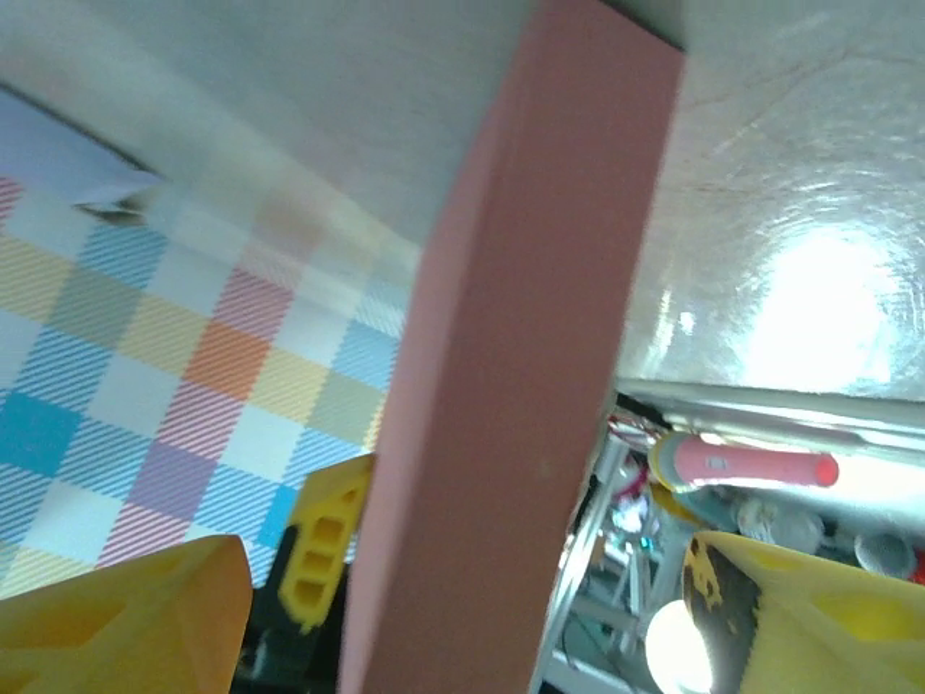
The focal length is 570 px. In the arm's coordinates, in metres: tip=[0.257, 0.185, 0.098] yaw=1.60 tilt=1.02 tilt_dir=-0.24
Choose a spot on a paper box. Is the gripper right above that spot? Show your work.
Paper box: pixel (506, 376)
Going straight down, the gripper lands at: (661, 84)
Gap right in the picture ≈ -0.006 m
Gap up in the picture ≈ 0.018 m, ignoring height (the point only appears below the landing spot because of the viewpoint)
Picture right, in the arm's axes = (cos(yaw), sin(yaw)) = (cos(1.60), sin(1.60)) = (-0.029, 1.000)
Picture up, in the arm's axes = (-sin(yaw), cos(yaw)) = (-1.000, -0.029)
Move = gap right · picture right + gap up · picture up = -0.006 · (-0.029, 1.000) + 0.018 · (-1.000, -0.029) = (-0.018, -0.007) m
Target = tip + move = (0.257, 0.185) + (-0.018, -0.007) = (0.239, 0.178) m
Distance to move = √((-0.018)² + (-0.007)²) = 0.019 m
Lined up (within 0.02 m)? 0.019 < 0.02, so yes
